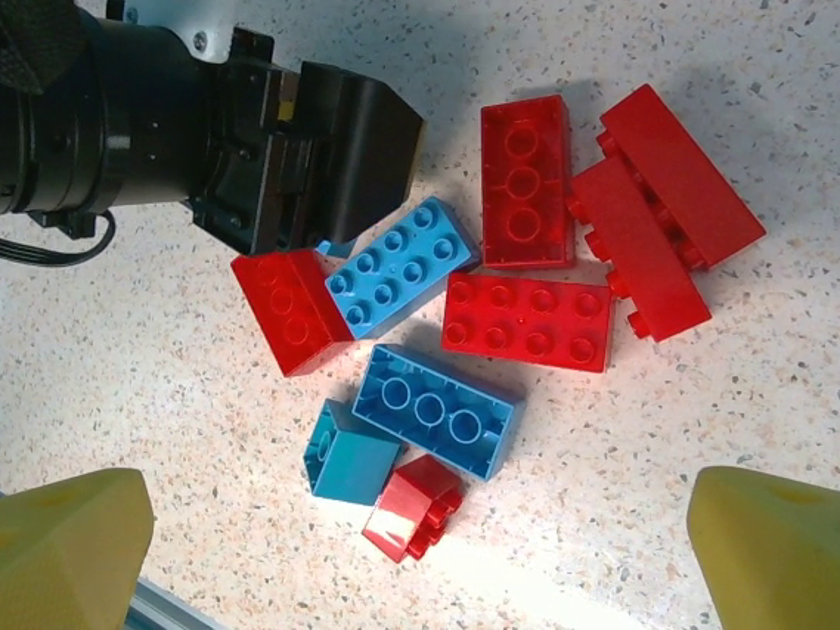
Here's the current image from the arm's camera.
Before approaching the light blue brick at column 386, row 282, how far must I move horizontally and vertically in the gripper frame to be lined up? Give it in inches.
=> left 0.5 inches, then down 1.5 inches
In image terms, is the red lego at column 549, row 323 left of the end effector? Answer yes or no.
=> no
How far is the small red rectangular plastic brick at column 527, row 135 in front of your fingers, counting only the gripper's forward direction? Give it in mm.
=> roughly 155 millimeters
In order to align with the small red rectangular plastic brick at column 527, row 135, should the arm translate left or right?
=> right
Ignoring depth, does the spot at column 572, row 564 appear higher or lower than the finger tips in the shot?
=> lower
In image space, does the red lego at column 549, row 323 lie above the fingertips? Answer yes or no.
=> yes
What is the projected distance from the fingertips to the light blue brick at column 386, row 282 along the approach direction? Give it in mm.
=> roughly 153 millimeters
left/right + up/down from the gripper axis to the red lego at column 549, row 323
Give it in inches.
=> right 2.0 inches, then down 1.5 inches
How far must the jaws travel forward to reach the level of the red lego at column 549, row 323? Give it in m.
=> roughly 0.118 meters
